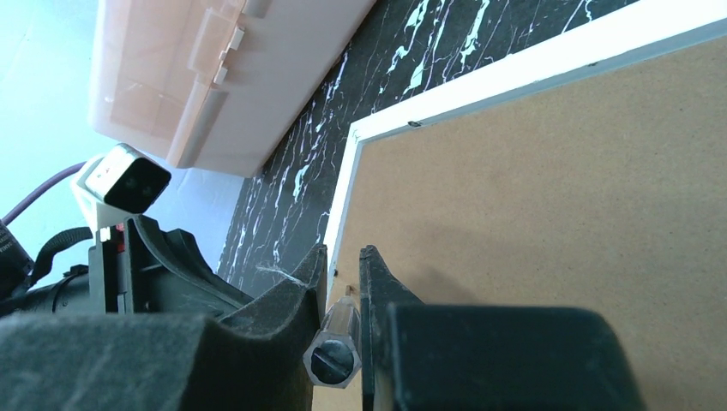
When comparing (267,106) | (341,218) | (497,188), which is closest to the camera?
(497,188)

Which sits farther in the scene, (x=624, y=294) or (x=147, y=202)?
(x=147, y=202)

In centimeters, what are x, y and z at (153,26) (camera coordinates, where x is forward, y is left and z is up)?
(34.4, 19.8, 17.2)

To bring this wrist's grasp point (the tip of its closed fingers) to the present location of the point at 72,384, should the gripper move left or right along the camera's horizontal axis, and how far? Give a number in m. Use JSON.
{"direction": "left", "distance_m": 0.016}

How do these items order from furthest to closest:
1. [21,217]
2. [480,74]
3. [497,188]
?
[21,217]
[480,74]
[497,188]

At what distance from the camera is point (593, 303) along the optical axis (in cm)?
11.0

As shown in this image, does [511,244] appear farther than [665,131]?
Yes

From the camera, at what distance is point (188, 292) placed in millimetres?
238

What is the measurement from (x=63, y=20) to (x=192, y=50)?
0.304 meters

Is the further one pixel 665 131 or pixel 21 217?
pixel 21 217

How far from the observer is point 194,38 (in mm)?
353

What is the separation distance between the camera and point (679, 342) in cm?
9.2

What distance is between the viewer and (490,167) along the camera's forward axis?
0.158 m

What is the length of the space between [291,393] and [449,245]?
112 mm

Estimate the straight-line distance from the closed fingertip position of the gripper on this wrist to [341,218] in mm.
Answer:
99

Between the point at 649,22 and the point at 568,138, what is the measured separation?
0.042 metres

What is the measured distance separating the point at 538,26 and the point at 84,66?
59.2 cm

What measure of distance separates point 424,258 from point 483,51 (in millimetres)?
124

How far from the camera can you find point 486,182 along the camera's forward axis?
0.157 metres

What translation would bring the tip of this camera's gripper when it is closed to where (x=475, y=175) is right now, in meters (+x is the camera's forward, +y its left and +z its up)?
(0.014, -0.057, 0.032)

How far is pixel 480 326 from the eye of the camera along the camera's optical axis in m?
0.033

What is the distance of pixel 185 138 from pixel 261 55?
0.489 ft

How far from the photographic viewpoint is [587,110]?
12.9 centimetres

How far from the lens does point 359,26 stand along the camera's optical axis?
373mm

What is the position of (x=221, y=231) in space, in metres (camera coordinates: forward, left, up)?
(0.639, 0.246, -0.038)

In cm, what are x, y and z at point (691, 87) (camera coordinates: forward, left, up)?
(10.5, -9.3, 3.5)

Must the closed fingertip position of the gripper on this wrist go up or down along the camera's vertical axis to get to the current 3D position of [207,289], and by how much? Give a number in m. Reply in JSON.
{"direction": "down", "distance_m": 0.034}
